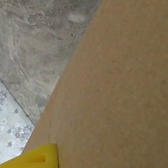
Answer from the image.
the spot at <65, 15>/the spot at <60, 56> closer to camera: the spot at <65, 15>
the spot at <56, 73> or the spot at <24, 119> in front: the spot at <56, 73>
the spot at <91, 1> observed depth: 12.3 inches
the spot at <18, 149> camera depth: 29.3 inches
the spot at <6, 127> distance from viewpoint: 29.2 inches
straight-line distance the spot at <24, 119> to the spot at <65, 15>: 18.5 inches
line length the spot at <18, 149> to the spot at <6, 127>: 2.6 inches
